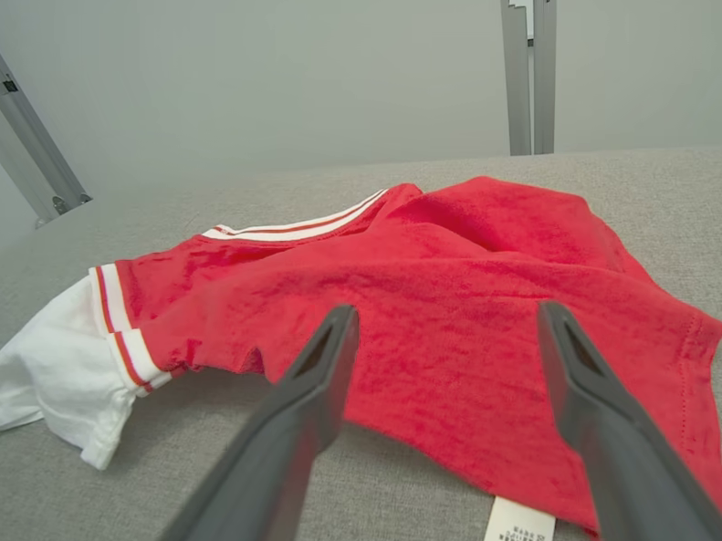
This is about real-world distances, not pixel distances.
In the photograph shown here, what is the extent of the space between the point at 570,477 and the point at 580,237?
0.399 ft

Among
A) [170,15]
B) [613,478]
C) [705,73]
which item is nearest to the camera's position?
[613,478]

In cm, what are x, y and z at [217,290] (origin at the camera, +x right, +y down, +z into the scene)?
(-7.3, 1.1, 24.8)

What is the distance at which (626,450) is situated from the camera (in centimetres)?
6.4

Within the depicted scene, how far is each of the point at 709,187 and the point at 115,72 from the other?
3.257ft

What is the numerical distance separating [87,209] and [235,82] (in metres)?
0.370

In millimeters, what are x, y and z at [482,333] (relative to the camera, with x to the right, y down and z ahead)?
(55, 29, 196)

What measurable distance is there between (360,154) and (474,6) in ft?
1.025

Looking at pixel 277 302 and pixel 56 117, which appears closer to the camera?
pixel 277 302

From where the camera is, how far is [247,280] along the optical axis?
24.2 centimetres

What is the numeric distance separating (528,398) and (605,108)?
64.8 centimetres

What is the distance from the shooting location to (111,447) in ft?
0.800

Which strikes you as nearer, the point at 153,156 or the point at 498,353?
the point at 498,353

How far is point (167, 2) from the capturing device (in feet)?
2.631

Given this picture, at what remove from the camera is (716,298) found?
0.222 m

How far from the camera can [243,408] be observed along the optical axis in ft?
0.848

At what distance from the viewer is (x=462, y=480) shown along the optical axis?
7.54 inches

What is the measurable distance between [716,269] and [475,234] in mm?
149

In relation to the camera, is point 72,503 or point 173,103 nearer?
point 72,503

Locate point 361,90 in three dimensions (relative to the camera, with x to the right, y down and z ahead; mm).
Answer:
(4, -304, 778)

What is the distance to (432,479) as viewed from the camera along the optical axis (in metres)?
0.196

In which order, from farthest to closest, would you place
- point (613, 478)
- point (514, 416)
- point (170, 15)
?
point (170, 15) → point (514, 416) → point (613, 478)

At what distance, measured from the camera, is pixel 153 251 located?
17.33 inches
